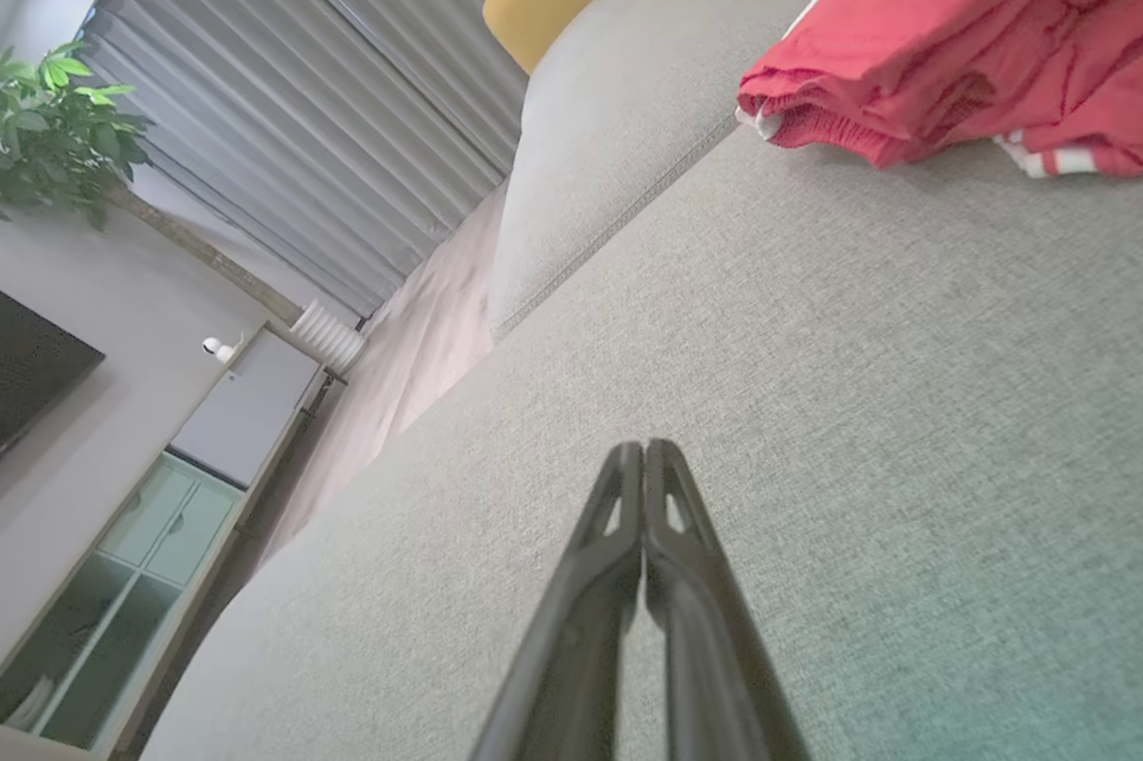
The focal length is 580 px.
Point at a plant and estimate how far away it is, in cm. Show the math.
Location: (46, 141)
Opposite edges: (41, 208), (57, 47)
Size in the image = √((57 - 41)² + (208 - 47)²) = 162 px
Real size ≈ 71.4 cm
Distance = focal length × real size / size in the image = 580 × 71.4 / 162 = 255.6 cm
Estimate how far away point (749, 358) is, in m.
0.218
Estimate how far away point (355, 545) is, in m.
0.381
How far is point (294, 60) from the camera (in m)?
3.108
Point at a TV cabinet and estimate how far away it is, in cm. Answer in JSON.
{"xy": [127, 554], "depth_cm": 182.7}
